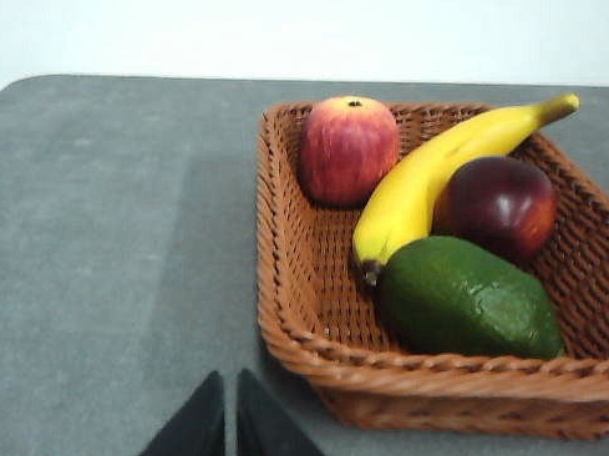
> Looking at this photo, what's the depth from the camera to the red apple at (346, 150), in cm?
Maybe 37.5cm.
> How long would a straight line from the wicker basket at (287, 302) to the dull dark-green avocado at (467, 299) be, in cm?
Approximately 8.5cm.
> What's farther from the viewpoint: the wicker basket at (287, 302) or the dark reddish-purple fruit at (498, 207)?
The dark reddish-purple fruit, I'd say.
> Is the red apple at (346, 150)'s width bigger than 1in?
Yes
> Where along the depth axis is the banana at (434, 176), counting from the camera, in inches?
It's 14.2in away.
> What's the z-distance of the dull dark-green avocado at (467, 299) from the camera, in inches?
It's 10.0in away.
